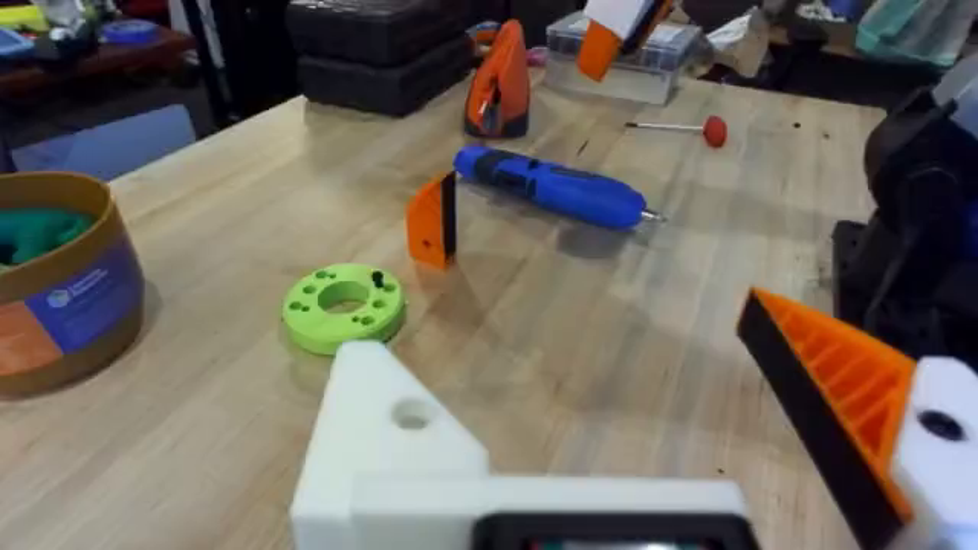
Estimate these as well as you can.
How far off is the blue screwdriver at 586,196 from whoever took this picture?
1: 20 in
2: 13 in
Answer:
1
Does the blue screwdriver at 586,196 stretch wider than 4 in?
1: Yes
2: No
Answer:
2
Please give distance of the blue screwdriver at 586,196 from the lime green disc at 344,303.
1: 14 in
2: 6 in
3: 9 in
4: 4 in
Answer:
3
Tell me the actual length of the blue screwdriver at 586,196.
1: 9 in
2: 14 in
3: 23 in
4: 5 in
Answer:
1
